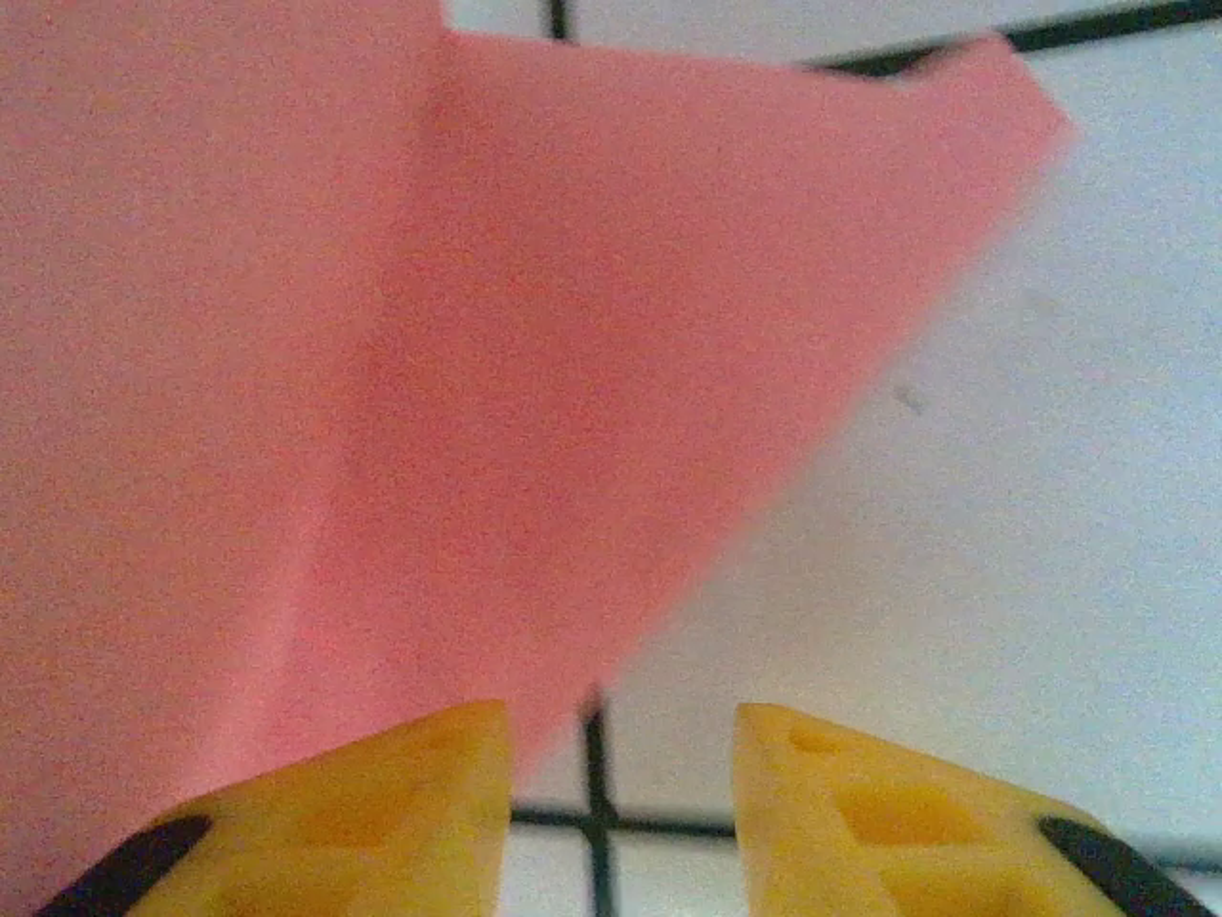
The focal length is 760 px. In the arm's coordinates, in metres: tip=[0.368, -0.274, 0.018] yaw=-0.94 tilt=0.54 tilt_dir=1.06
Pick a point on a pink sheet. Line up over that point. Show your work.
Pink sheet: pixel (422, 339)
Going straight down, the gripper lands at: (639, 708)
Offset right in the image ~ -0.033 m
Offset up in the image ~ 0.053 m
Image right, in the arm's axes = (cos(yaw), sin(yaw)) = (cos(-0.94), sin(-0.94)) = (0.590, -0.808)
Image up, in the arm's axes = (-sin(yaw), cos(yaw)) = (0.808, 0.590)
Move = offset right * image right + offset up * image up = -0.033 * (0.590, -0.808) + 0.053 * (0.808, 0.590) = (0.023, 0.058) m
New position = tip + move = (0.368, -0.274) + (0.023, 0.058) = (0.391, -0.216) m
Distance to move = sqrt(0.023**2 + 0.058**2) = 0.062 m
Lined up before moving (within 0.02 m)? 0.062 >= 0.02, so no
